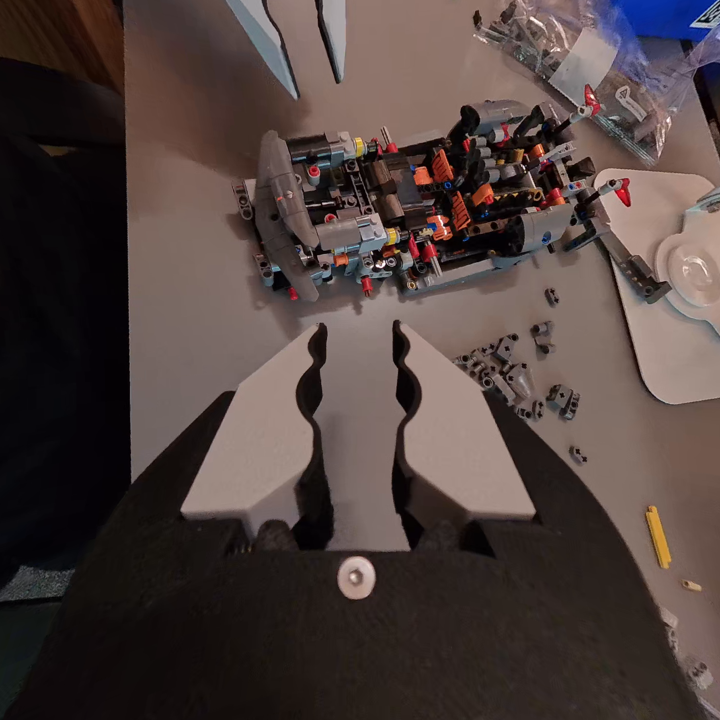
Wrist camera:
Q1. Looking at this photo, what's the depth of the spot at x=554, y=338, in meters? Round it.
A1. 0.26 meters.

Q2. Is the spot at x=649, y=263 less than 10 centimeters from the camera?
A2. No.

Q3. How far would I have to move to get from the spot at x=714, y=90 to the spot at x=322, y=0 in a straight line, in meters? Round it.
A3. 0.50 meters.

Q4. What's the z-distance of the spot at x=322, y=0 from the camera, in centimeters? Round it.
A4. 16 centimeters.

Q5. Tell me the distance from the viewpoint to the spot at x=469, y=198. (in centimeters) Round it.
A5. 23 centimeters.

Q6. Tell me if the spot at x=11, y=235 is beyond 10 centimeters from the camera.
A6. Yes.

